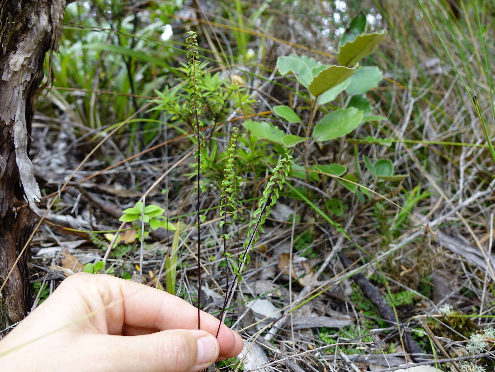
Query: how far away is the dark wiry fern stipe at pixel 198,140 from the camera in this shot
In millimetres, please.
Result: 324 millimetres
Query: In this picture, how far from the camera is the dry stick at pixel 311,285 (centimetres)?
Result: 44 centimetres
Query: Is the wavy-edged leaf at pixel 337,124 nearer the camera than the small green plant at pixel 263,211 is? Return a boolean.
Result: false
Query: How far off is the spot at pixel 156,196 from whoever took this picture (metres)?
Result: 0.61 metres
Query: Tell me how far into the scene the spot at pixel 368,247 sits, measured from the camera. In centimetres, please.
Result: 50 centimetres
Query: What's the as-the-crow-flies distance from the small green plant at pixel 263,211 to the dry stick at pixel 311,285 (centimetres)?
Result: 15 centimetres
